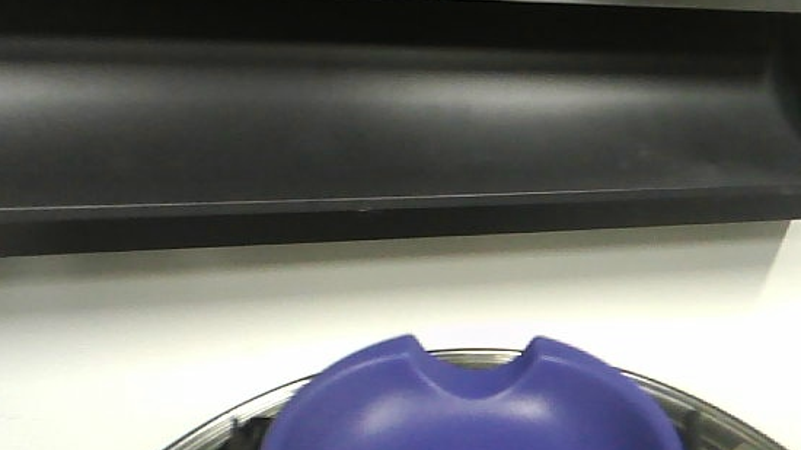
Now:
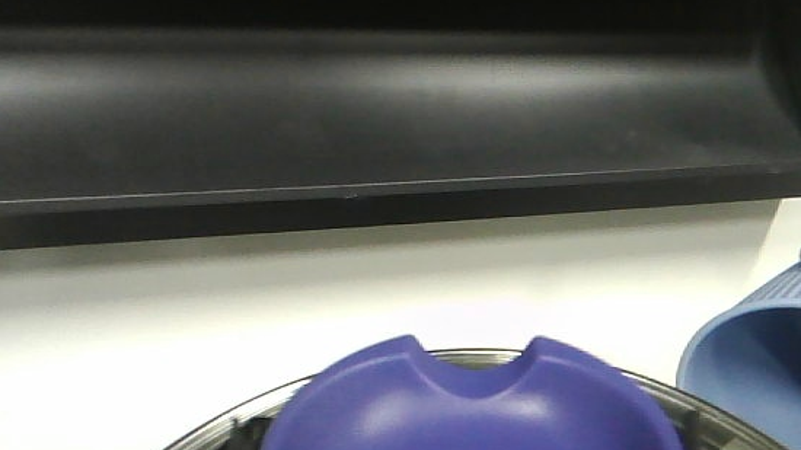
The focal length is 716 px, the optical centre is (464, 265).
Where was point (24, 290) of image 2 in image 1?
[33, 298]
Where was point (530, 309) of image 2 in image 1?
[538, 327]
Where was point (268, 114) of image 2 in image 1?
[282, 127]
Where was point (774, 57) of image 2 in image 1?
[785, 79]
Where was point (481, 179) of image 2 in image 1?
[492, 195]
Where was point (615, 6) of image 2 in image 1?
[628, 26]
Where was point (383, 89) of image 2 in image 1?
[396, 104]
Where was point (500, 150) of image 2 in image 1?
[511, 167]
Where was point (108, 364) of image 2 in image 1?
[115, 374]
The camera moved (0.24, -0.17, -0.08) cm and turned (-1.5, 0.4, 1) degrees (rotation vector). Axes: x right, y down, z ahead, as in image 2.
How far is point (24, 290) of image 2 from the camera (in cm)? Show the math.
Same point in image 1: (33, 298)
Lens distortion: small
With the camera's turn undone = (33, 298) rotated by (1.5, -0.4, -1) degrees = (27, 287)
Parallax in x = 27 - 24 = 3 px, too small to triangulate
Depth ≈ 38.7 cm
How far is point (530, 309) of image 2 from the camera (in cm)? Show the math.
Same point in image 1: (538, 327)
Lens distortion: small
With the camera's turn undone = (538, 327) rotated by (1.5, -0.4, -1) degrees = (534, 307)
Parallax in x = 534 - 530 = 4 px, too small to triangulate
Depth ≈ 47.6 cm
